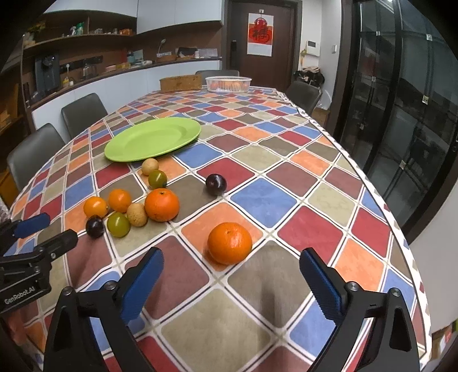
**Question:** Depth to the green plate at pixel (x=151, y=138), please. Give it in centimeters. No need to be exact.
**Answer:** That's 35 cm.

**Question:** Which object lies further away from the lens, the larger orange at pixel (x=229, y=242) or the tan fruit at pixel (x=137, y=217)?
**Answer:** Farther: the tan fruit

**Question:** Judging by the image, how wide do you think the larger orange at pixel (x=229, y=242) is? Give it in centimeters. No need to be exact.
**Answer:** Somewhere near 4 cm.

